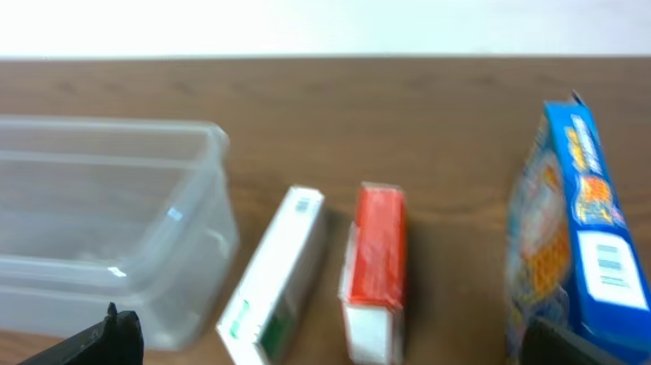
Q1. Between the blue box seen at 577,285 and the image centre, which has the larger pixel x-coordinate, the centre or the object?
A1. the object

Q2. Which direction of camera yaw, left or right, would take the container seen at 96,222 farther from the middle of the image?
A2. right

